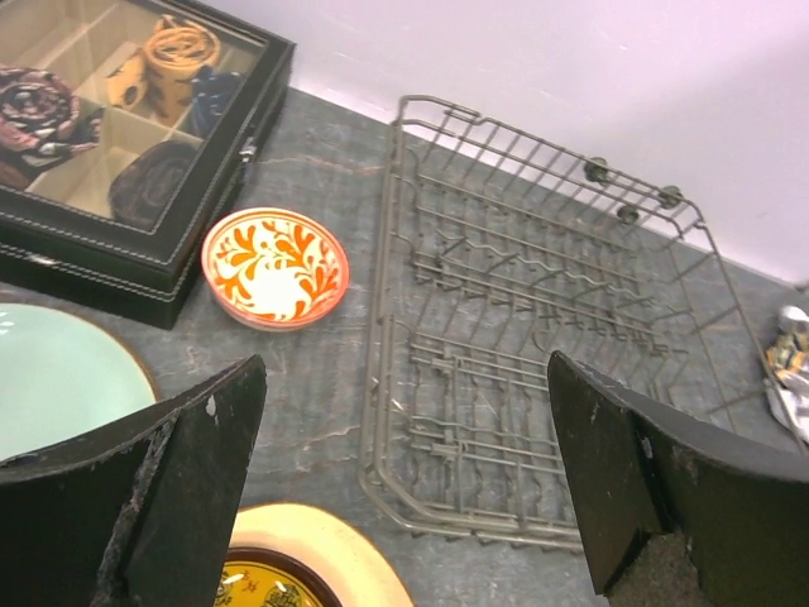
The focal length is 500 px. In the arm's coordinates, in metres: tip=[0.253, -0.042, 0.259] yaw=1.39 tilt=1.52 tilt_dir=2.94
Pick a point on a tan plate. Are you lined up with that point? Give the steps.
Tan plate: at (293, 557)
Going straight down, the gripper lands at: (276, 531)
Gap right in the picture ~ 0.014 m
Gap up in the picture ~ -0.014 m
Picture right, in the arm's axes = (cos(yaw), sin(yaw)) = (cos(1.39), sin(1.39)) = (0.180, 0.984)
Picture up, in the arm's axes = (-sin(yaw), cos(yaw)) = (-0.984, 0.180)
Move = gap right * picture right + gap up * picture up = 0.014 * (0.180, 0.984) + (-0.014) * (-0.984, 0.180) = (0.016, 0.011) m
Goal = tip + move = (0.253, -0.042) + (0.016, 0.011) = (0.269, -0.031) m
Length of the move = sqrt(0.016**2 + 0.011**2) = 0.019 m
Lined up (within 0.02 m)? 0.019 < 0.02, so yes
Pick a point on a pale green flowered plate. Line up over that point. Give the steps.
Pale green flowered plate: at (71, 378)
Going straight down, the gripper lands at: (276, 531)
Gap right in the picture ~ -0.151 m
Gap up in the picture ~ 0.085 m
Picture right, in the arm's axes = (cos(yaw), sin(yaw)) = (cos(1.39), sin(1.39)) = (0.180, 0.984)
Picture up, in the arm's axes = (-sin(yaw), cos(yaw)) = (-0.984, 0.180)
Move = gap right * picture right + gap up * picture up = -0.151 * (0.180, 0.984) + 0.085 * (-0.984, 0.180) = (-0.111, -0.133) m
Goal = tip + move = (0.253, -0.042) + (-0.111, -0.133) = (0.142, -0.175) m
Length of the move = sqrt((-0.111)**2 + (-0.133)**2) = 0.173 m
Already lined up (within 0.02 m)? 0.173 >= 0.02, so no
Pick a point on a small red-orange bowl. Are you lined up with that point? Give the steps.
Small red-orange bowl: at (273, 266)
Going straight down, the gripper lands at: (276, 531)
Gap right in the picture ~ -0.038 m
Gap up in the picture ~ 0.217 m
Picture right, in the arm's axes = (cos(yaw), sin(yaw)) = (cos(1.39), sin(1.39)) = (0.180, 0.984)
Picture up, in the arm's axes = (-sin(yaw), cos(yaw)) = (-0.984, 0.180)
Move = gap right * picture right + gap up * picture up = -0.038 * (0.180, 0.984) + 0.217 * (-0.984, 0.180) = (-0.220, 0.002) m
Goal = tip + move = (0.253, -0.042) + (-0.220, 0.002) = (0.033, -0.040) m
Length of the move = sqrt((-0.220)**2 + 0.002**2) = 0.220 m
Lined up (within 0.02 m)? 0.220 >= 0.02, so no
